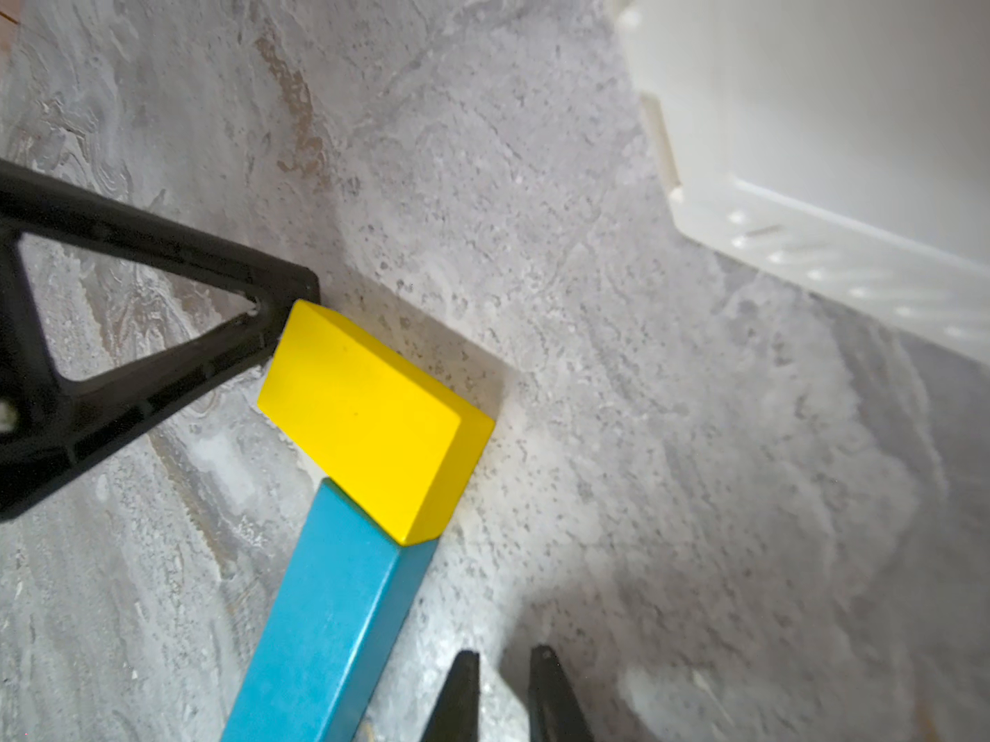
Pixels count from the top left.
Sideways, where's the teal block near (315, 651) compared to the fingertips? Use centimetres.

5 centimetres left

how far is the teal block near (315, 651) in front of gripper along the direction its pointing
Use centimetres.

1 centimetre

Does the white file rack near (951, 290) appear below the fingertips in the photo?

No

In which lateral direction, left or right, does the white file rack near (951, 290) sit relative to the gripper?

Right

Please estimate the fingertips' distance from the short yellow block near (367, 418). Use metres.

0.06 metres

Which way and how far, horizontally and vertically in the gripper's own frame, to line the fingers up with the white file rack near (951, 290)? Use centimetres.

7 centimetres right, 7 centimetres up

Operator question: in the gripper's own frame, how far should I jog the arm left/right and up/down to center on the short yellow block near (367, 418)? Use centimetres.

3 centimetres left, 4 centimetres up

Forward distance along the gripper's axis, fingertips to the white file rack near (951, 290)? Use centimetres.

1 centimetre

